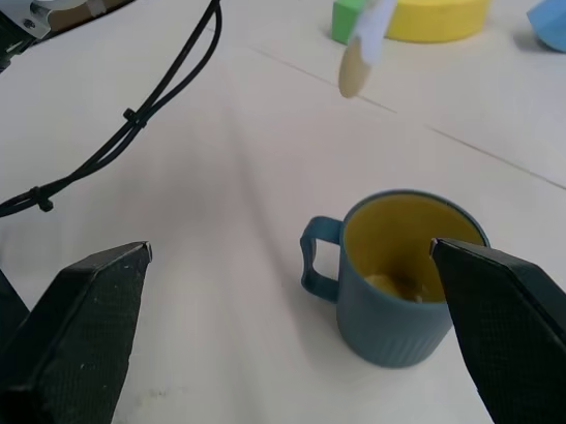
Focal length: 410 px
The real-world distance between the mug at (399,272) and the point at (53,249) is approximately 27.9 cm.
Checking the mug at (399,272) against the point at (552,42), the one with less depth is the mug at (399,272).
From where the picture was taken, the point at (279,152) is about 41.1 cm away.
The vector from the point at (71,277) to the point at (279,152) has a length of 34.6 cm.
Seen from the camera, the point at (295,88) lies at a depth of 49.5 cm.
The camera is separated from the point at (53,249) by 33.8 cm.
